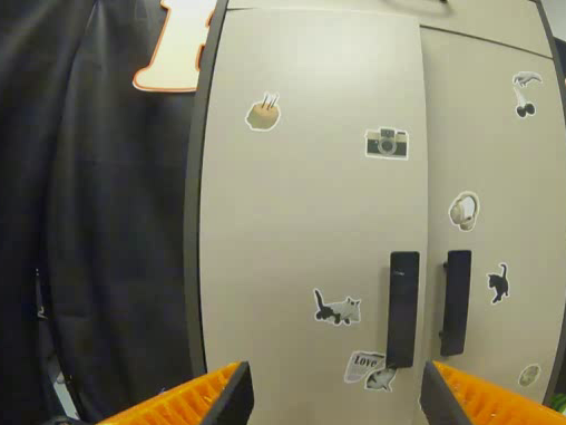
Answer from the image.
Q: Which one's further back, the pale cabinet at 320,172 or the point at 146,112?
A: point at 146,112
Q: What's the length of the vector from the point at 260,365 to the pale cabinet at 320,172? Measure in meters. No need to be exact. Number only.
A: 0.25
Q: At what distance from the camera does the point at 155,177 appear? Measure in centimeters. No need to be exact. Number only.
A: 73
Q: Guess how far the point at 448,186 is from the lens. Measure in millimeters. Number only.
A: 373
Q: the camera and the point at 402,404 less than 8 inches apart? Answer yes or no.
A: No
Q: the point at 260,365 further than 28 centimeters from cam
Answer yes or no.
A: Yes
